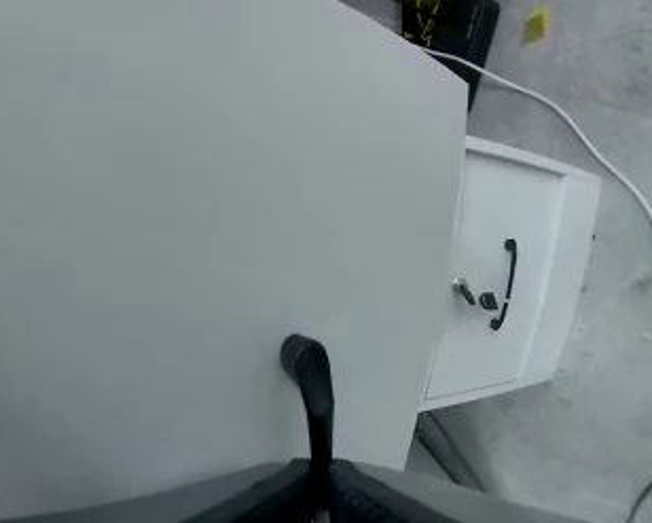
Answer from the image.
(1) Of the spot at pixel (x=602, y=305) and the spot at pixel (x=485, y=106), which is a longer way from the camera? Answer in a sentence.
Solution: As for the spot at pixel (x=602, y=305) and the spot at pixel (x=485, y=106), the farther away is the spot at pixel (x=485, y=106).
(2) What's the depth of the spot at pixel (x=504, y=441) in this frame? Answer in a sentence.
Solution: The z-distance from the camera to the spot at pixel (x=504, y=441) is 539 mm.
(3) what is distance of the spot at pixel (x=513, y=475) to the camera
Answer in a sentence.
Solution: The spot at pixel (x=513, y=475) is at a depth of 502 mm.
(4) How far off is the spot at pixel (x=604, y=443) from whoever took this picture? Answer in a sentence.
Solution: Relative to the camera, the spot at pixel (x=604, y=443) sits at a depth of 338 mm.
(5) depth check: the spot at pixel (x=564, y=413) vs the spot at pixel (x=481, y=98), which is farther
Answer in a sentence.
Solution: Given the spot at pixel (x=564, y=413) and the spot at pixel (x=481, y=98), the farther one from the lens is the spot at pixel (x=481, y=98).
(6) Estimate the real-world distance between the spot at pixel (x=564, y=413) and the spot at pixel (x=604, y=443). Reply in plain English.
Solution: Straight-line distance, the spot at pixel (x=564, y=413) to the spot at pixel (x=604, y=443): 84 mm.
